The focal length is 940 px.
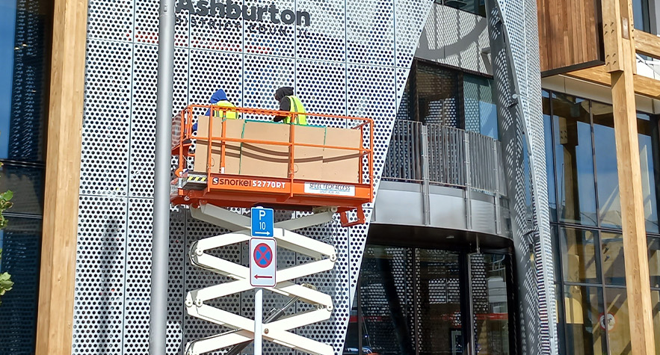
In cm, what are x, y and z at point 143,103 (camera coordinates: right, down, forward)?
(-298, -118, 1482)

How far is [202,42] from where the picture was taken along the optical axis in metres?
15.6

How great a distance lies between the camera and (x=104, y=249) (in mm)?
14283

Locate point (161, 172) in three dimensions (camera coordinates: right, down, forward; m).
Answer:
(-1.69, -0.05, 9.40)

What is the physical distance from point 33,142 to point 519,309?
11.0 metres

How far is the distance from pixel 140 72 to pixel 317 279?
15.6ft

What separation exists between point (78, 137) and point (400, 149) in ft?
23.9

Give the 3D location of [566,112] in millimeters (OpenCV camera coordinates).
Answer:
(6056, -1703, 24980)

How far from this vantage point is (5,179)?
47.8ft

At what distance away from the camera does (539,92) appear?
21.1 metres

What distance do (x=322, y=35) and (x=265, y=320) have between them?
5.14 meters

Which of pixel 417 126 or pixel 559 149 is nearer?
pixel 417 126

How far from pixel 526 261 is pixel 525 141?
2477 millimetres

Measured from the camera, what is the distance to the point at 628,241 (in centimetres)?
2168

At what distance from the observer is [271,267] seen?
377 inches

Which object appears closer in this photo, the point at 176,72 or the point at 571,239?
the point at 176,72

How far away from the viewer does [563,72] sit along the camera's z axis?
22801 mm

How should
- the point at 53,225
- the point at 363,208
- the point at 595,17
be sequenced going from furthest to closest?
the point at 595,17 > the point at 363,208 > the point at 53,225

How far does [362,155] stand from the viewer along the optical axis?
1452 cm

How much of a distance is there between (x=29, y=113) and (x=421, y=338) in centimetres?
948

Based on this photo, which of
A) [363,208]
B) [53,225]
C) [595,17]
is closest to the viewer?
[53,225]

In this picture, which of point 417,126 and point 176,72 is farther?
point 417,126

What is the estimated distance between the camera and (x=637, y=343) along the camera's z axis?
21.3 meters
